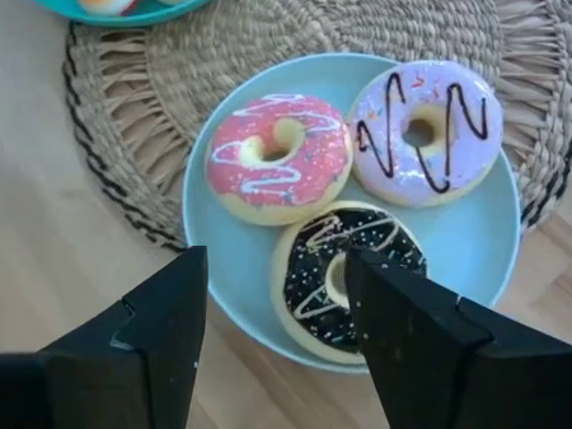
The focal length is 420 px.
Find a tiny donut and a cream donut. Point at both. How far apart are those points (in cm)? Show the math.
Tiny donut: at (354, 224), depth ≈ 21.3 cm
Cream donut: at (427, 110), depth ≈ 22.5 cm
Gap in the image plane ≈ 7.6 cm
Depth gap = 22.5 - 21.3 = 1.2 cm
Distance = sqrt(gap in the image plane^2 + depth gap^2) = sqrt(7.6^2 + 1.2^2) = 7.7 cm
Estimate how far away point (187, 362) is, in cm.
8.2
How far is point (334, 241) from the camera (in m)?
0.211
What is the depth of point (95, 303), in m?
0.247
